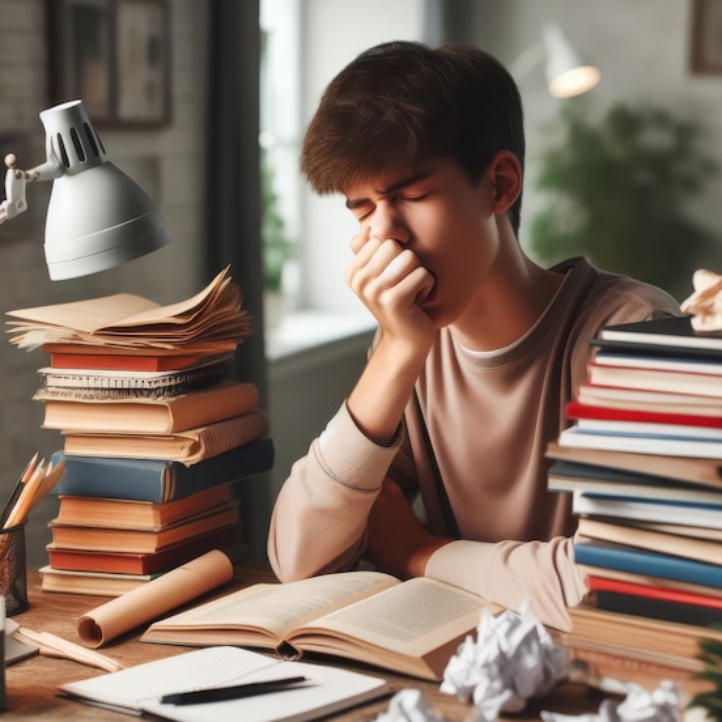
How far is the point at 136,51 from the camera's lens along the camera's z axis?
3458 millimetres

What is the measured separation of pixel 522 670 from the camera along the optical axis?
1.08 m

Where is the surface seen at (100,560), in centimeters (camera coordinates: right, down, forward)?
(-33, 25, 155)

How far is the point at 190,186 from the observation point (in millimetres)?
3743

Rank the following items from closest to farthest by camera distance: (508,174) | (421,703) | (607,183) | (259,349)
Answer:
(421,703), (508,174), (259,349), (607,183)

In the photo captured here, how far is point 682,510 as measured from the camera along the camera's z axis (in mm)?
1071

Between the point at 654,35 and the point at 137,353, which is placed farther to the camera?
the point at 654,35

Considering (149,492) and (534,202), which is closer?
(149,492)

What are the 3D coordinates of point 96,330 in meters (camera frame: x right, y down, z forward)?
(-0.33, -0.04, 1.55)

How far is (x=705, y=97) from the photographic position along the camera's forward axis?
4.57 metres

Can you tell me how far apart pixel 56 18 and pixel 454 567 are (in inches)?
84.7

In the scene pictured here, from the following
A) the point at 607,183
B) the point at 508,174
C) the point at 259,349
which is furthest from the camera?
the point at 607,183

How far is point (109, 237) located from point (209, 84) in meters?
2.53

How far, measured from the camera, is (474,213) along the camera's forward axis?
1600 mm

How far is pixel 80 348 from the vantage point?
1580 millimetres

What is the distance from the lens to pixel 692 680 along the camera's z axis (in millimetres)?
1047

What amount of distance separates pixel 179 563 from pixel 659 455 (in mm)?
735

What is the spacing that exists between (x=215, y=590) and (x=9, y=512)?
27 cm

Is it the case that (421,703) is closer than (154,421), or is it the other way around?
(421,703)

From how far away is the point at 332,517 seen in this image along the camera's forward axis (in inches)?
59.4

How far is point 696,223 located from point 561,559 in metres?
3.47

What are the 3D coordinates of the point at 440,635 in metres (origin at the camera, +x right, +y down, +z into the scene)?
(0.08, 0.28, 1.24)

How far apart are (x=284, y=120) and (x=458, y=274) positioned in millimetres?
3012
